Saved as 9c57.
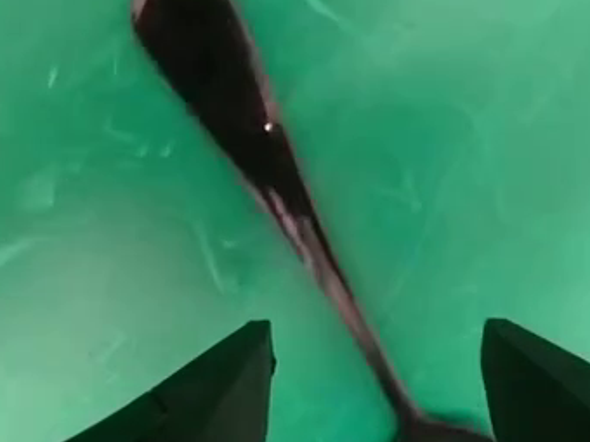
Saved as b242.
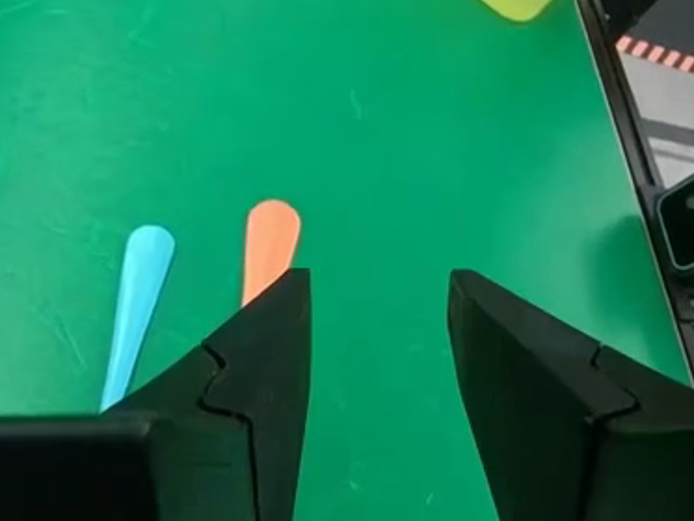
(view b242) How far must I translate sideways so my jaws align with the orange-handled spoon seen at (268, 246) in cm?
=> left 3.4 centimetres
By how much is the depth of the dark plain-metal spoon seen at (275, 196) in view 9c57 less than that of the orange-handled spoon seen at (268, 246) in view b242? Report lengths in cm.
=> 12.8 centimetres
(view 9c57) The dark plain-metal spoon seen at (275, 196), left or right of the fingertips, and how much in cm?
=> left 1.9 centimetres
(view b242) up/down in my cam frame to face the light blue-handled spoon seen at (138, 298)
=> down
